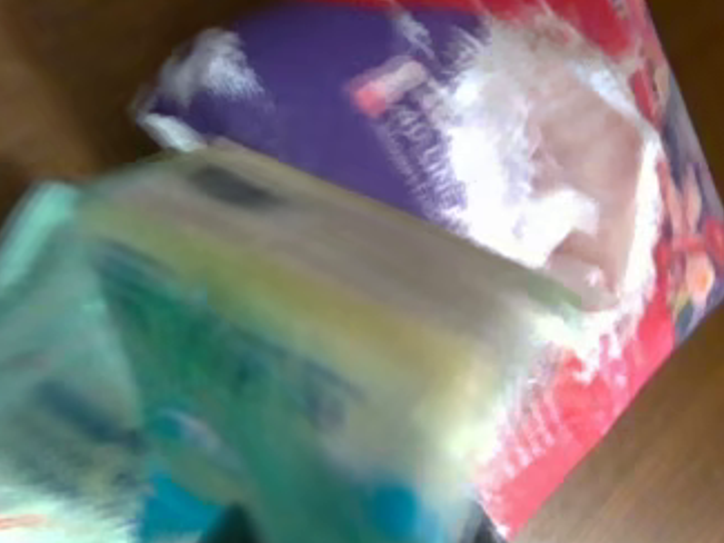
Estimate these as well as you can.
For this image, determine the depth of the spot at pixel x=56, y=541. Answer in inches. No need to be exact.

The camera is 5 in from the spot at pixel x=56, y=541.

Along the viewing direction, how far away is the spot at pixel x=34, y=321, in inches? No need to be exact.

Approximately 6 in.

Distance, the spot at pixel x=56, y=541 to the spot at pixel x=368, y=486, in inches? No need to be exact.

4 in or so.

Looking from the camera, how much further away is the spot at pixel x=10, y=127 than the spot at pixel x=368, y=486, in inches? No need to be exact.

Just about 4 in.

